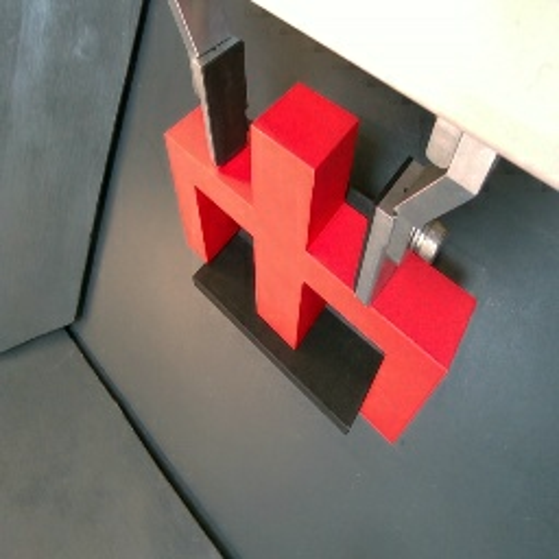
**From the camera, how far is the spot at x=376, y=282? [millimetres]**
The camera is 126 mm from the spot at x=376, y=282.

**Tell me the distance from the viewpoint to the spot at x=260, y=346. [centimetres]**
About 20.0 cm.

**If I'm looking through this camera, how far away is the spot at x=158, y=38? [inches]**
Approximately 10.9 in.

